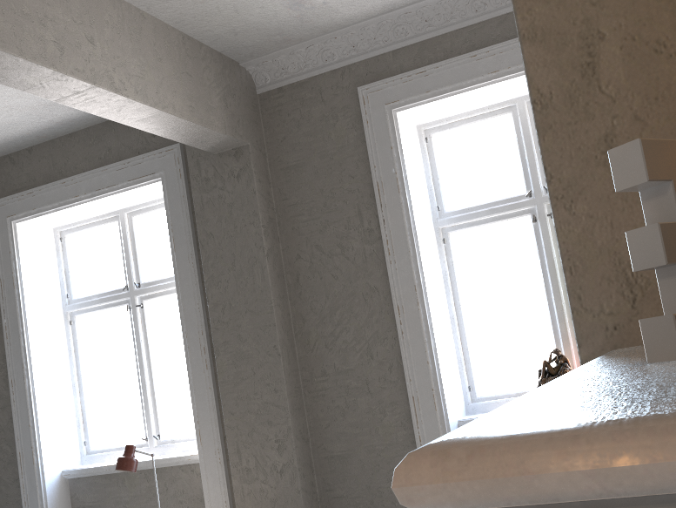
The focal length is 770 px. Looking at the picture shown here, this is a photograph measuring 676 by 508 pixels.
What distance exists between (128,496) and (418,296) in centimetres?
270

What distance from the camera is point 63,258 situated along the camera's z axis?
20.3 ft

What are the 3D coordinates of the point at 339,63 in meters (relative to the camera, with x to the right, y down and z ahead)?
(0.01, -1.18, 4.81)

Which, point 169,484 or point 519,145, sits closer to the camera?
point 519,145

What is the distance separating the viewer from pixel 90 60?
143 inches

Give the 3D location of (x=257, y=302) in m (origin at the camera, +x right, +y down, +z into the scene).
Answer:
(-0.49, 0.30, 4.72)

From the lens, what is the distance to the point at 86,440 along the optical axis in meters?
5.98

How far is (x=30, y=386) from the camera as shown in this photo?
5.69m

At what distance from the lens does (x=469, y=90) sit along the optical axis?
14.6 feet

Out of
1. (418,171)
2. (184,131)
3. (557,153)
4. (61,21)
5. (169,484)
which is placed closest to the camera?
(557,153)

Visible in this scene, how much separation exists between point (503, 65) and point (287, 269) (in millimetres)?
1787

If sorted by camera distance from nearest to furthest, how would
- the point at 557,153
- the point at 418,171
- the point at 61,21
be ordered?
the point at 557,153 → the point at 61,21 → the point at 418,171

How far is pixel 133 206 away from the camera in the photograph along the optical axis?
232 inches

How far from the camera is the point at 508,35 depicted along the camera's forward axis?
437 cm

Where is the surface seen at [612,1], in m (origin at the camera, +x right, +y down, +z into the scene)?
(0.31, -0.29, 0.87)

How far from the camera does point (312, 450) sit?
4.72m

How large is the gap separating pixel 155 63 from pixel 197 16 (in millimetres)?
374

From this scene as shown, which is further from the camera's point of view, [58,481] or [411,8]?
[58,481]

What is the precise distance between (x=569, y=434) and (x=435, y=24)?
4573mm

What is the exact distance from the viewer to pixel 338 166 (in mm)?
4775

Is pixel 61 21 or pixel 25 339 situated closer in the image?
pixel 61 21

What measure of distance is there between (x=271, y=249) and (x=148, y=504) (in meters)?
2.14

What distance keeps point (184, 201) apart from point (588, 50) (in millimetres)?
4529
